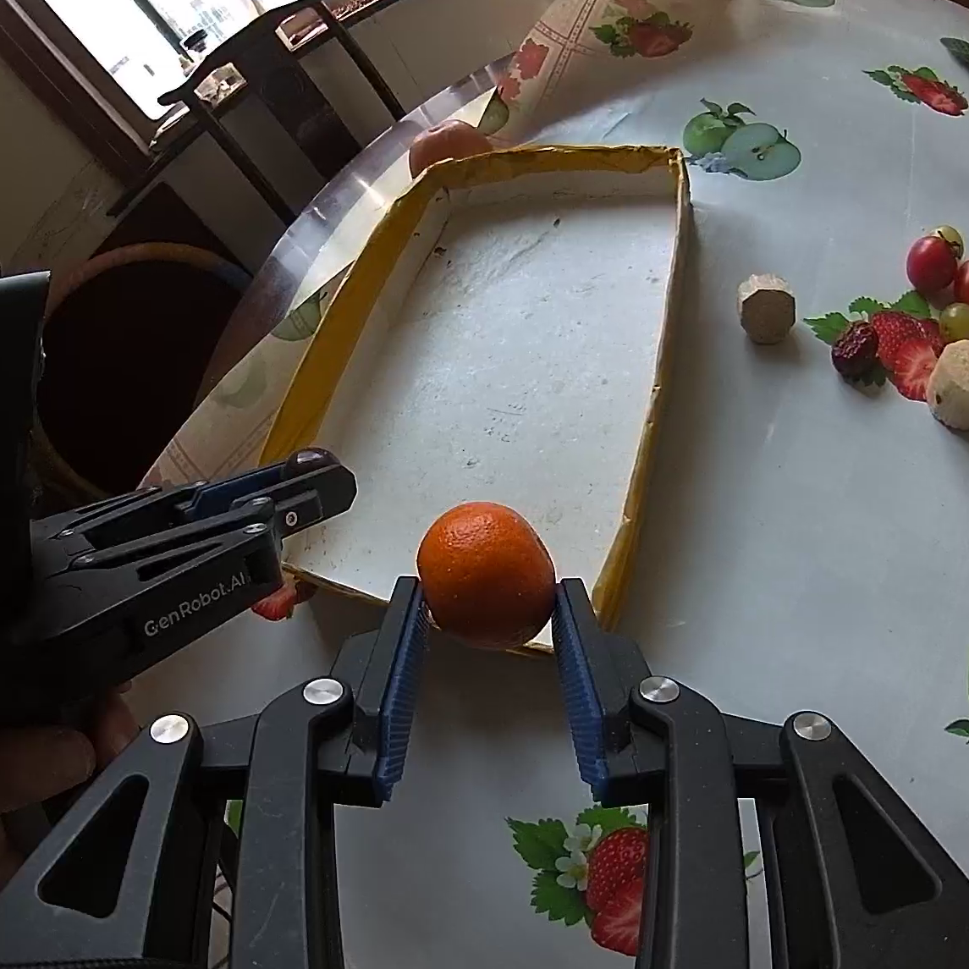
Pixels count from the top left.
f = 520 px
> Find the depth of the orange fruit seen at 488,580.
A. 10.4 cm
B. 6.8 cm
A
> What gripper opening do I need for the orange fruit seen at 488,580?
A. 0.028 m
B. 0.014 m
A
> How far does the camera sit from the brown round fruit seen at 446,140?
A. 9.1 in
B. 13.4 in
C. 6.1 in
B
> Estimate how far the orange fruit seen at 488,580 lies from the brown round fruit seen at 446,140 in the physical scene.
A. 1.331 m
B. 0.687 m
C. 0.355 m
C
